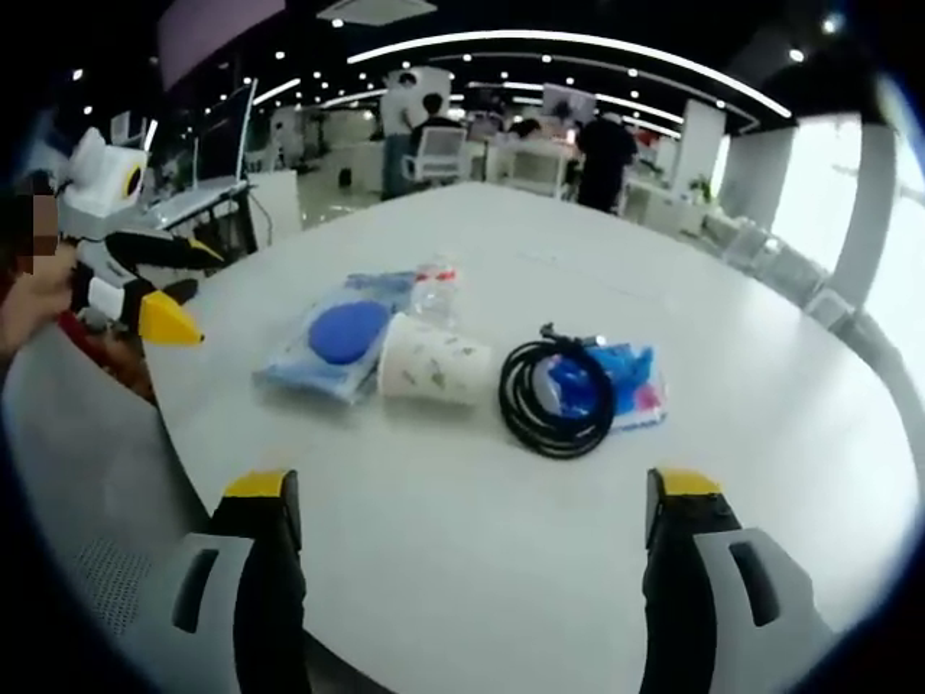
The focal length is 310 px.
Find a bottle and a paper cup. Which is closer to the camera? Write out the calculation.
Bottle: pixel (435, 288), depth ~ 31.1 cm
Paper cup: pixel (428, 362), depth ~ 22.3 cm
Compare the depths: 22.3 < 31.1
Closer: paper cup
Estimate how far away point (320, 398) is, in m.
0.25
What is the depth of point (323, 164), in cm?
398.9
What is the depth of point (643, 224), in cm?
252.5
